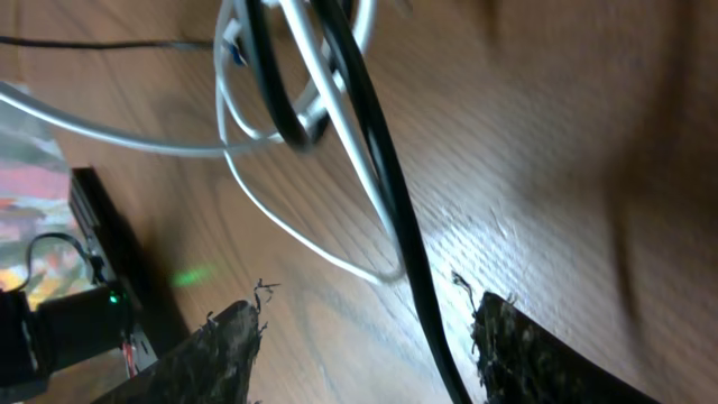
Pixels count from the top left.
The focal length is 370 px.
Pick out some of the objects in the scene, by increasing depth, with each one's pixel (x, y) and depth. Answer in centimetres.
1. white cable: [366, 274]; 18.7 cm
2. black cable: [177, 45]; 28.2 cm

